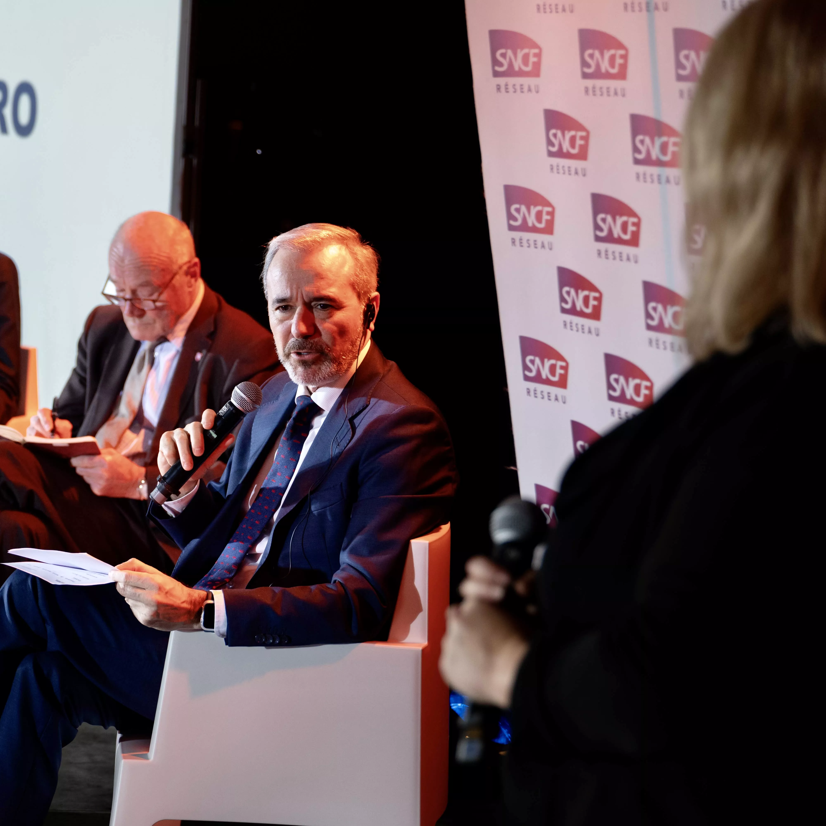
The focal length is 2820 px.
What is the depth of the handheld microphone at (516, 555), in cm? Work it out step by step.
Opposite edges: (521, 497), (481, 760)
Physical span across the line of sight: about 26.0 cm
Span in the image = sqrt((521 - 481)^2 + (760 - 497)^2) = 266 px
Depth = focal length * physical span / span in the image = 2820 * 26.0 / 266 = 275.6 cm
